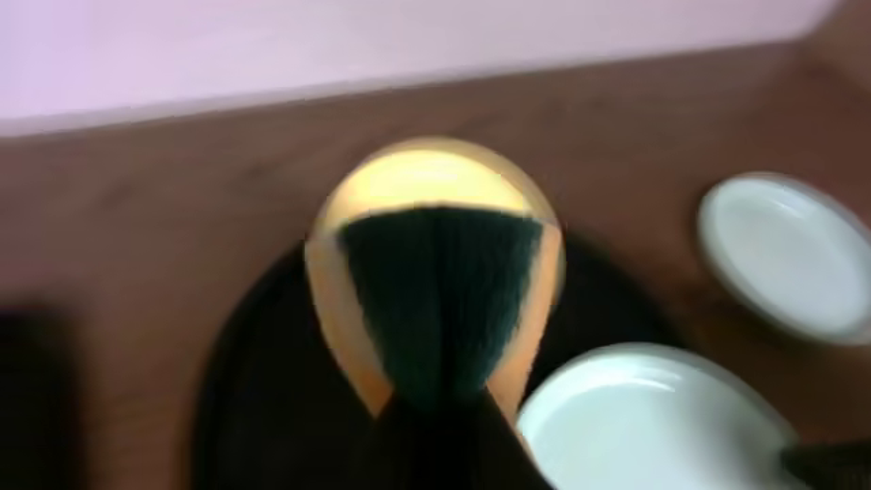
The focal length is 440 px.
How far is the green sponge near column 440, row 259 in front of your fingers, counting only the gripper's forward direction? approximately 0.9 centimeters
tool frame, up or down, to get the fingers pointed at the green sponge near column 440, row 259 up
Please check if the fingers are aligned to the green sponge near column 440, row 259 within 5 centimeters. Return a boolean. true
